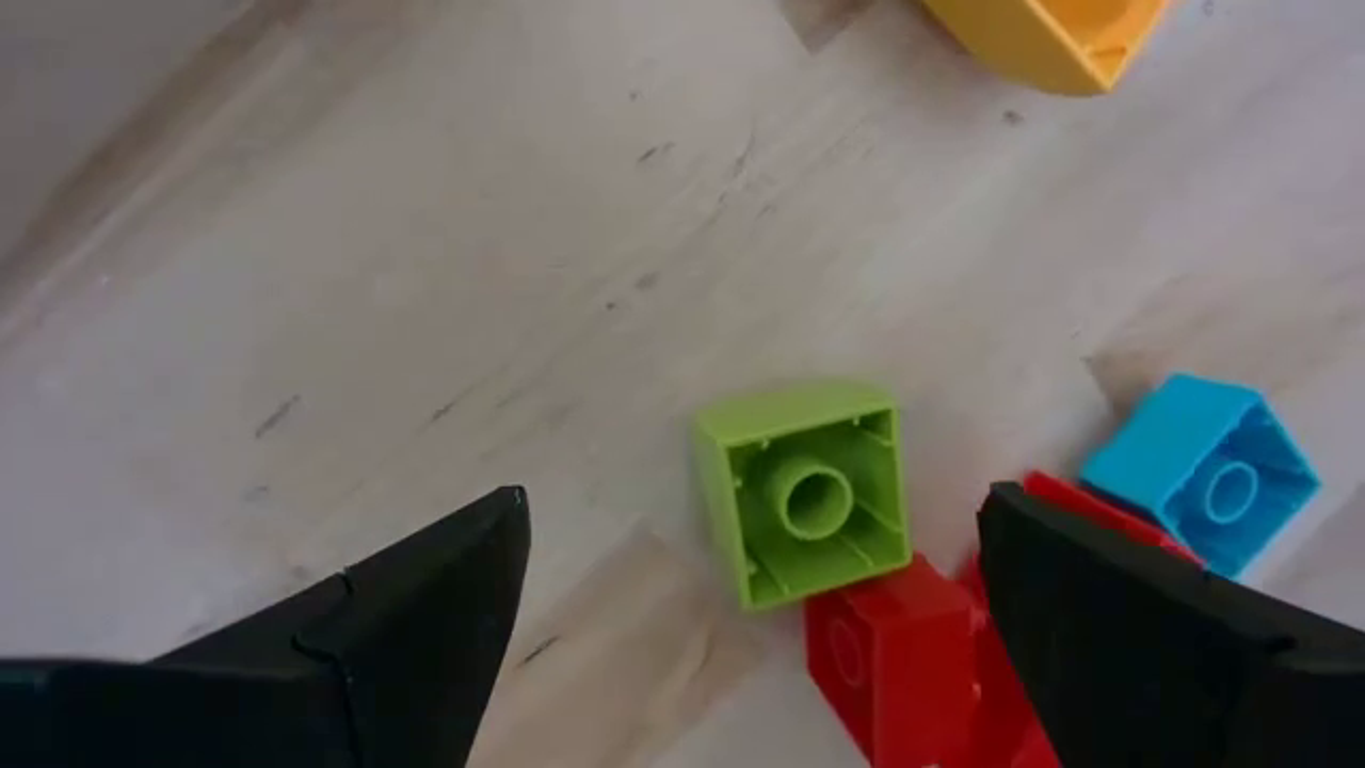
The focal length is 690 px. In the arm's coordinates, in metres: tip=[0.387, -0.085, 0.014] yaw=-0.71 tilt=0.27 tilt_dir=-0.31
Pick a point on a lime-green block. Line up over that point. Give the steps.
Lime-green block: at (798, 444)
Going straight down, the gripper lands at: (734, 489)
Offset right in the image ≈ 0.012 m
Offset up in the image ≈ 0.008 m
Image right, in the arm's axes = (cos(yaw), sin(yaw)) = (cos(-0.71), sin(-0.71)) = (0.758, -0.652)
Image up, in the arm's axes = (-sin(yaw), cos(yaw)) = (0.652, 0.758)
Move = offset right * image right + offset up * image up = 0.012 * (0.758, -0.652) + 0.008 * (0.652, 0.758) = (0.014, -0.002) m
Target = tip + move = (0.387, -0.085) + (0.014, -0.002) = (0.401, -0.087) m
Distance to move = sqrt(0.014^2 + (-0.002)^2) = 0.014 m
Already lined up (within 0.02 m)? 0.014 < 0.02, so yes
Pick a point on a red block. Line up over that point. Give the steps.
Red block: at (888, 626)
Going straight down, the gripper lands at: (734, 489)
Offset right in the image ≈ 0.023 m
Offset up in the image ≈ -0.021 m
Image right, in the arm's axes = (cos(yaw), sin(yaw)) = (cos(-0.71), sin(-0.71)) = (0.758, -0.652)
Image up, in the arm's axes = (-sin(yaw), cos(yaw)) = (0.652, 0.758)
Move = offset right * image right + offset up * image up = 0.023 * (0.758, -0.652) + (-0.021) * (0.652, 0.758) = (0.004, -0.031) m
Target = tip + move = (0.387, -0.085) + (0.004, -0.031) = (0.391, -0.116) m
Distance to move = sqrt(0.004^2 + (-0.031)^2) = 0.031 m
Already lined up (within 0.02 m)? 0.031 >= 0.02, so no
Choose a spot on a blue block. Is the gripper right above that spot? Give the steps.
Blue block: at (1201, 461)
Going straight down, the gripper lands at: (734, 489)
Offset right in the image ≈ 0.098 m
Offset up in the image ≈ -0.002 m
Image right, in the arm's axes = (cos(yaw), sin(yaw)) = (cos(-0.71), sin(-0.71)) = (0.758, -0.652)
Image up, in the arm's axes = (-sin(yaw), cos(yaw)) = (0.652, 0.758)
Move = offset right * image right + offset up * image up = 0.098 * (0.758, -0.652) + (-0.002) * (0.652, 0.758) = (0.073, -0.065) m
Target = tip + move = (0.387, -0.085) + (0.073, -0.065) = (0.460, -0.150) m
Distance to move = sqrt(0.073^2 + (-0.065)^2) = 0.098 m
Lined up (within 0.02 m)? 0.098 >= 0.02, so no
